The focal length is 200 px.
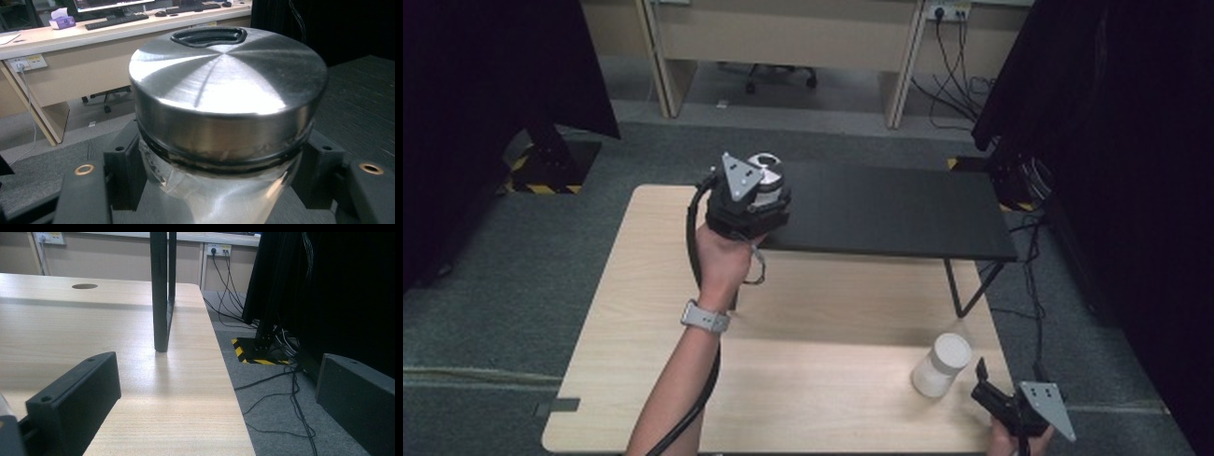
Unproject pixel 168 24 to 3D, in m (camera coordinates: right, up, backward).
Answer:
(-0.198, 0.594, -1.370)

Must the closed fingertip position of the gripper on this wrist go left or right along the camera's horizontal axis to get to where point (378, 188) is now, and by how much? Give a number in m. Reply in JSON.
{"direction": "right", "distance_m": 0.040}

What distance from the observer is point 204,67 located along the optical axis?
0.205ft

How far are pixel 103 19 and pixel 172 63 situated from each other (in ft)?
5.819

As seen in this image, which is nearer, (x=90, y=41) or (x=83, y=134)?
(x=90, y=41)

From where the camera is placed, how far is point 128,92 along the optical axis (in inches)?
82.75

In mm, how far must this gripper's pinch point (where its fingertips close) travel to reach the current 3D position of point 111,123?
1736

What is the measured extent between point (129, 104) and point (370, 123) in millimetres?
1878

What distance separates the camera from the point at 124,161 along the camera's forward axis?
71mm

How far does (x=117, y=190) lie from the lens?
74 millimetres

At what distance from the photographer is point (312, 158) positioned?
73mm

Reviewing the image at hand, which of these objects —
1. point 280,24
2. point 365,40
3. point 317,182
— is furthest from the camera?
point 280,24

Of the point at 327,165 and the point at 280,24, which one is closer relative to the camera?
the point at 327,165

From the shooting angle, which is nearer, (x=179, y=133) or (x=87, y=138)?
(x=179, y=133)

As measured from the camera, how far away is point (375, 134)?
23.4cm

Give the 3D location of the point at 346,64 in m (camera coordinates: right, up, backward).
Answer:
(0.262, 0.083, -0.353)

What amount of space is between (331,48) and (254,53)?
4.663 feet

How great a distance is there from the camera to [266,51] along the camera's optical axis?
0.226 feet

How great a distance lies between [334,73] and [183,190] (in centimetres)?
36.8

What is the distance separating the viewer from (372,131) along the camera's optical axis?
0.784ft

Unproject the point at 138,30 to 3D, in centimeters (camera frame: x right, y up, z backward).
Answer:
(-38.5, 53.5, -131.8)

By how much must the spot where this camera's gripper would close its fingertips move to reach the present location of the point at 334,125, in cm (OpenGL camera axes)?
(16.3, -0.9, -13.9)

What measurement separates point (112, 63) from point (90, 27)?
27.4 centimetres

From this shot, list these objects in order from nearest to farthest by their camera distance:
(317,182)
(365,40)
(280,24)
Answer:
(317,182) < (365,40) < (280,24)

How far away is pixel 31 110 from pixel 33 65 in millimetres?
322

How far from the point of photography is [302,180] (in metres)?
0.080

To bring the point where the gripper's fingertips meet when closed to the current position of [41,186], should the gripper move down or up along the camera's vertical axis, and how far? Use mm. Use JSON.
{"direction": "down", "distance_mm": 445}
